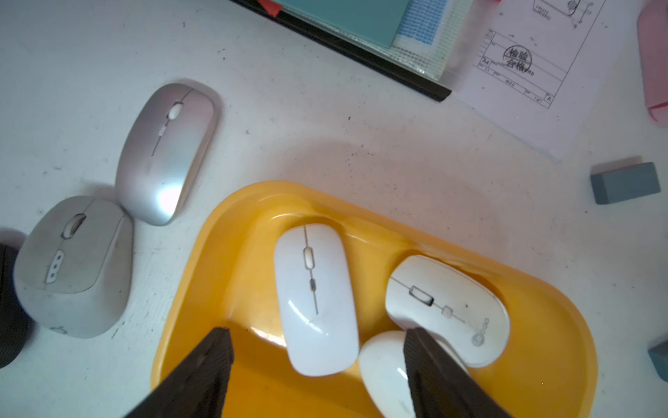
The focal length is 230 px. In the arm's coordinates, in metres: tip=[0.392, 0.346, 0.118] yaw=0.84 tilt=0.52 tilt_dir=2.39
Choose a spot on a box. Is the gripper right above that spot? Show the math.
Box: pixel (223, 253)
Spot straight below the gripper: (323, 286)
Error right in the picture ≈ -0.075 m
Error up in the picture ≈ 0.024 m
Picture right, in the arm's axes = (cos(yaw), sin(yaw)) = (cos(0.84), sin(0.84)) = (0.667, 0.745)
Picture up, in the arm's axes = (-sin(yaw), cos(yaw)) = (-0.745, 0.667)
Move = error right × picture right + error up × picture up = -0.075 × (0.667, 0.745) + 0.024 × (-0.745, 0.667) = (-0.068, -0.040) m
New position = tip + move = (0.392, 0.346) + (-0.068, -0.040) = (0.324, 0.306) m
Length of the move = √((-0.068)² + (-0.040)²) = 0.079 m
Lined up (within 0.02 m)? 0.079 ≥ 0.02, so no
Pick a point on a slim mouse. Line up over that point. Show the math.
Slim mouse: pixel (313, 300)
Spot straight below the gripper: (323, 286)
Error right in the picture ≈ -0.008 m
Error up in the picture ≈ -0.009 m
Picture right, in the arm's axes = (cos(yaw), sin(yaw)) = (cos(0.84), sin(0.84)) = (0.667, 0.745)
Picture up, in the arm's axes = (-sin(yaw), cos(yaw)) = (-0.745, 0.667)
Move = error right × picture right + error up × picture up = -0.008 × (0.667, 0.745) + (-0.009) × (-0.745, 0.667) = (0.001, -0.012) m
New position = tip + move = (0.392, 0.346) + (0.001, -0.012) = (0.393, 0.334) m
Length of the move = √(0.001² + (-0.012)²) = 0.012 m
Lined up before moving (within 0.02 m)? 0.012 < 0.02, so yes
